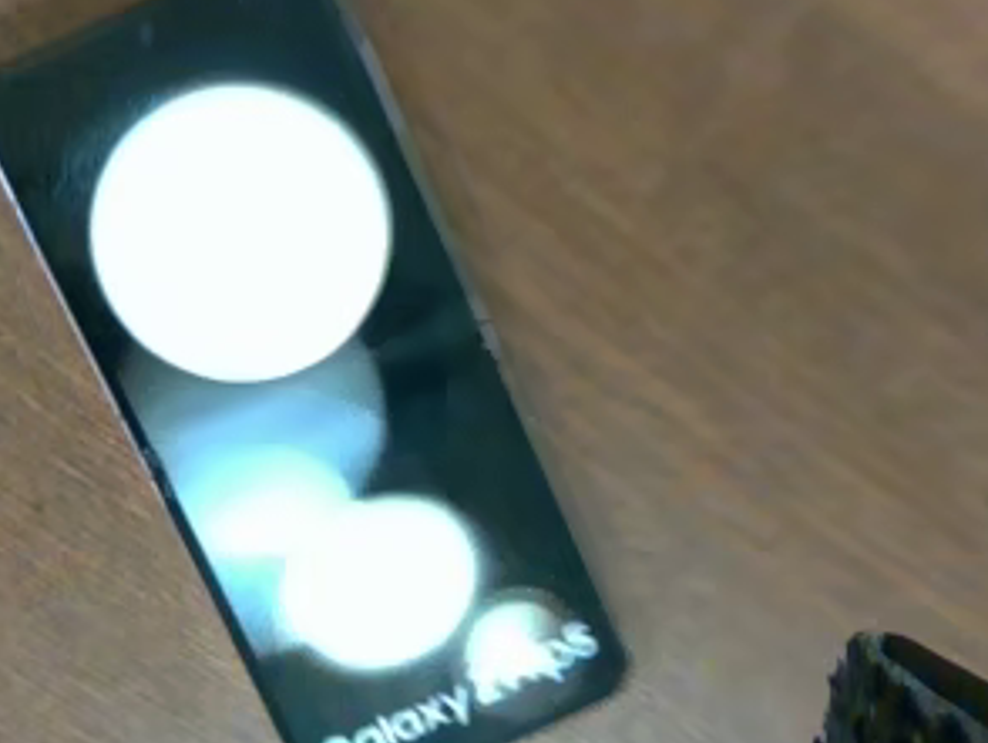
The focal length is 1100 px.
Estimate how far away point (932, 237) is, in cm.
22.7
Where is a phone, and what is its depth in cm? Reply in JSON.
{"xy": [193, 139], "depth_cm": 20.4}
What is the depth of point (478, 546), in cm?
21.7
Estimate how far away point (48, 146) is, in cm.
20.3
